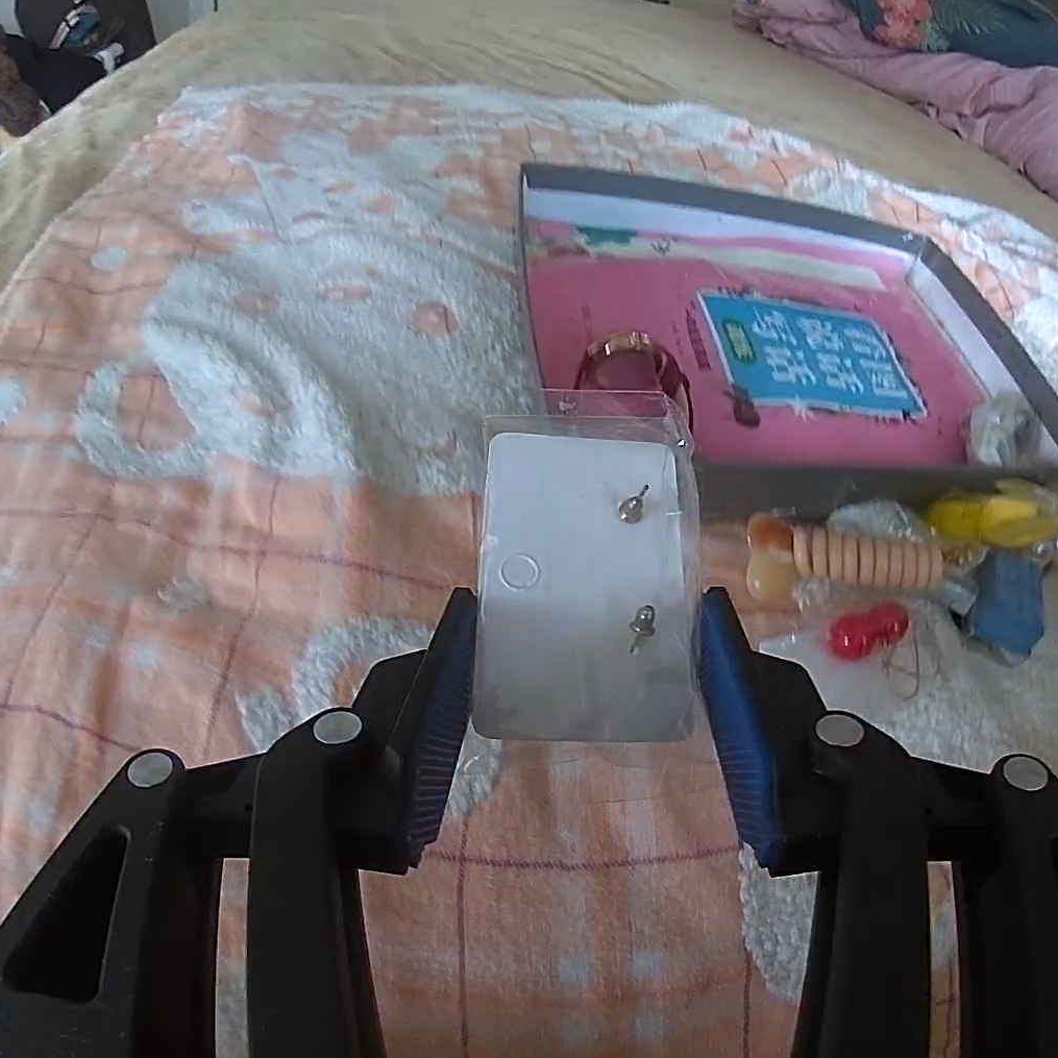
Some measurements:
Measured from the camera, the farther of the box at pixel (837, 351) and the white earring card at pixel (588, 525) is the box.
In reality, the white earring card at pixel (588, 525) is 4.0 centimetres wide.
